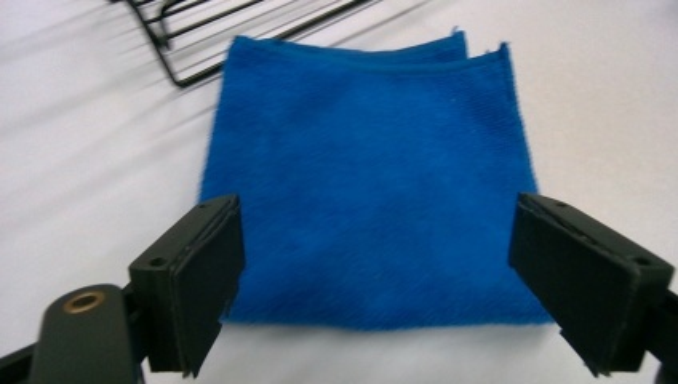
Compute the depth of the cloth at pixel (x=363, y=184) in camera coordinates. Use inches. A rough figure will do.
7
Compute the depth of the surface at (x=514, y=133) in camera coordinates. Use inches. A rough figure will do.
7
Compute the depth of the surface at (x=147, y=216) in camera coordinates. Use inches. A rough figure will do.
7
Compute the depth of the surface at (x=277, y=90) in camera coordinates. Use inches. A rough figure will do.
7
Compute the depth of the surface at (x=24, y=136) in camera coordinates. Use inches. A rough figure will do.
7
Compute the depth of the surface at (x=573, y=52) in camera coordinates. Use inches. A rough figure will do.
10
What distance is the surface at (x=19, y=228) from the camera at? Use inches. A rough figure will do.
6
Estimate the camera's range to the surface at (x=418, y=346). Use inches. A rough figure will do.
6
